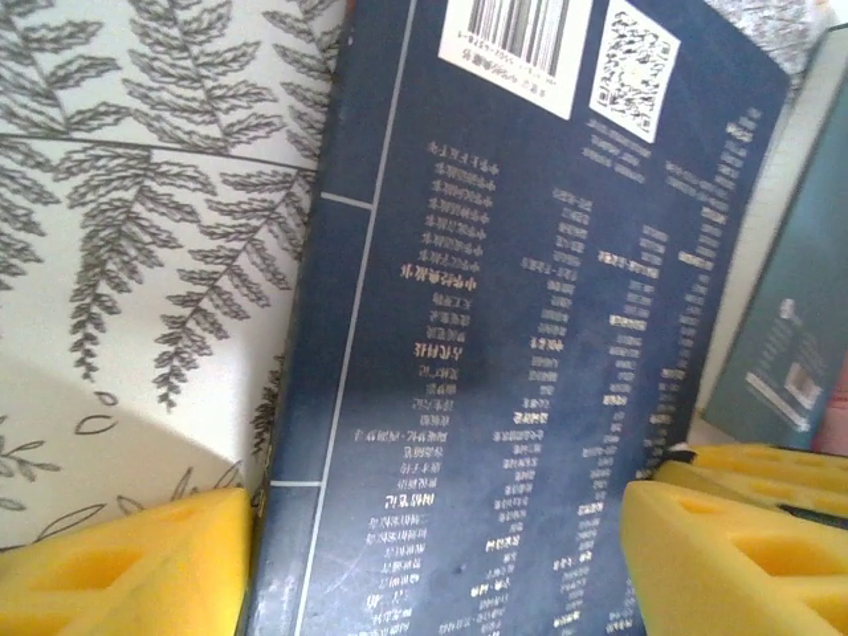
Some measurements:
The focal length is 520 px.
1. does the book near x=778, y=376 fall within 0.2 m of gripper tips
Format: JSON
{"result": true}
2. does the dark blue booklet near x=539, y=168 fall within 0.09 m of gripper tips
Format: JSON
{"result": true}
